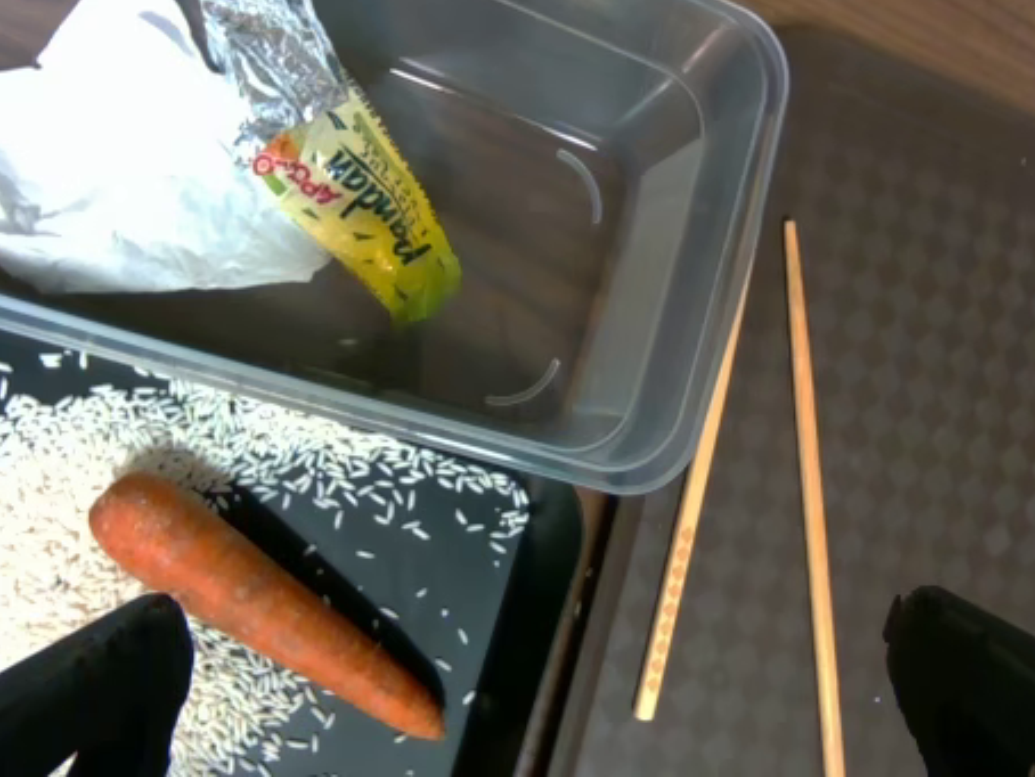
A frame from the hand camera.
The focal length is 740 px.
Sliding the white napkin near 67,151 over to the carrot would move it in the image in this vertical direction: down.
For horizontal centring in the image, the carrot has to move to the right.
